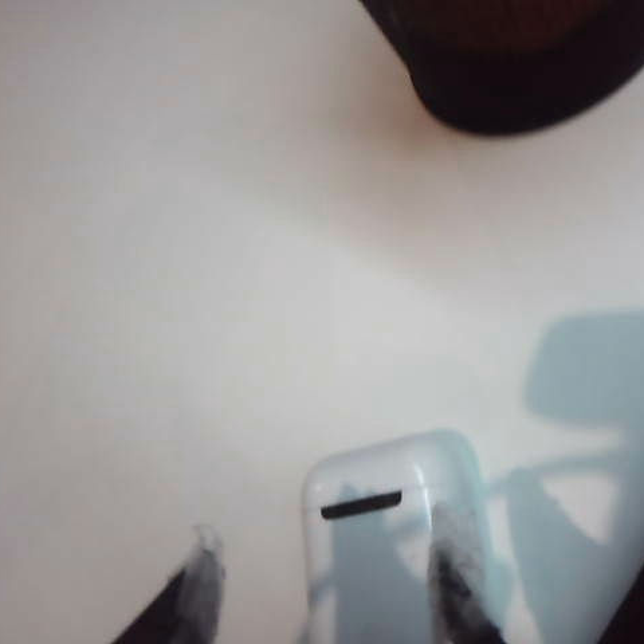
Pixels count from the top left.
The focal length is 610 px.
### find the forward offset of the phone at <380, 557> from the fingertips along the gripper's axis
2.4 cm

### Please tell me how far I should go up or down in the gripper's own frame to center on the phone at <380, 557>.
down 3.2 cm

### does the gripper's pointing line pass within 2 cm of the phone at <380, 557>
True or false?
false

